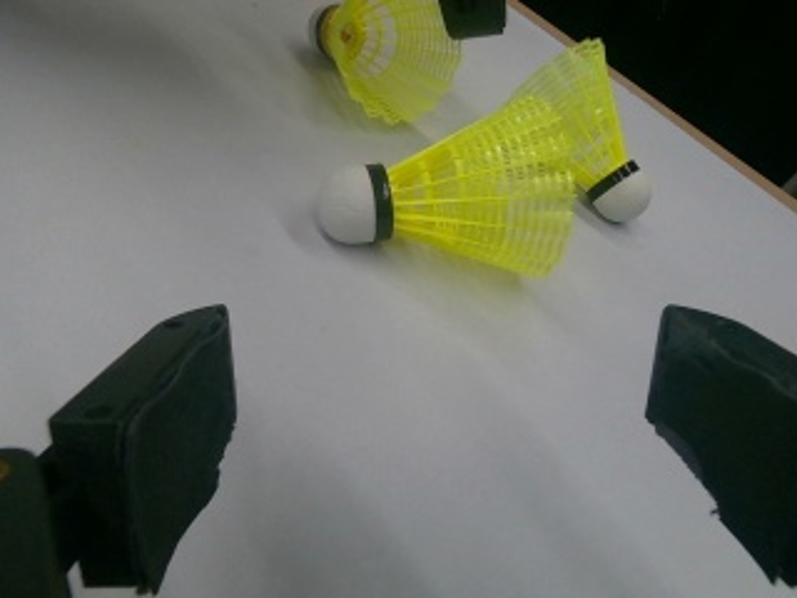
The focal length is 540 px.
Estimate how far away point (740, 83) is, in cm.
135.5
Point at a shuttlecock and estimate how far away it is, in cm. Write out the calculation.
Location: (569, 83)
Edges: (551, 60), (648, 198)
Span in the image = sqrt((648 - 551)^2 + (198 - 60)^2) = 169 px
True span: about 7.9 cm
Depth = focal length * true span / span in the image = 540 * 7.9 / 169 = 25.2 cm
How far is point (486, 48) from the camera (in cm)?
37.8
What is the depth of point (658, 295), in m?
0.240
